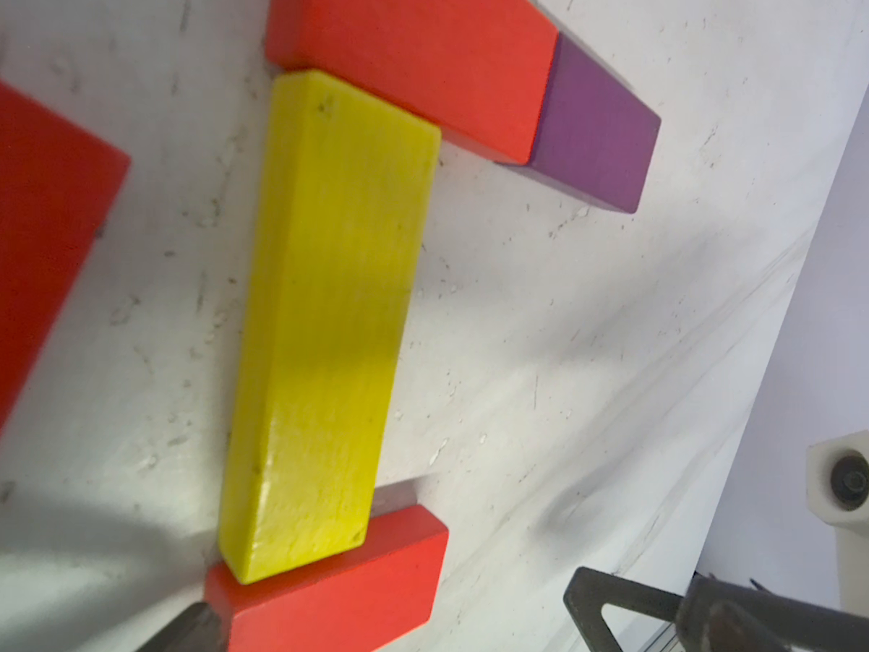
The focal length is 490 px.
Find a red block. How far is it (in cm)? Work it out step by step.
Position in the image: (317, 616)
Endpoints: (227, 644), (444, 527)
Size in the image = √((444 - 227)² + (644 - 527)²) = 247 px
True size ≈ 5.8 cm
Distance from the camera = focal length × true size / size in the image = 490 × 5.8 / 247 = 11.5 cm
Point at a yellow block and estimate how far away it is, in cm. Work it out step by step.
Position in the image: (351, 152)
Endpoints: (298, 566), (359, 90)
Size in the image = √((359 - 298)² + (566 - 90)²) = 480 px
True size ≈ 8.9 cm
Distance from the camera = focal length × true size / size in the image = 490 × 8.9 / 480 = 9.1 cm
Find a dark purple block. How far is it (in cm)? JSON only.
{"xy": [597, 131], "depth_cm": 13.2}
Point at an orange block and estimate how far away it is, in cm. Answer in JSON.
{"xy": [395, 13], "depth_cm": 8.3}
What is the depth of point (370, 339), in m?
0.10
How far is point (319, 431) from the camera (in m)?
0.10
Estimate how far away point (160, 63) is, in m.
0.07
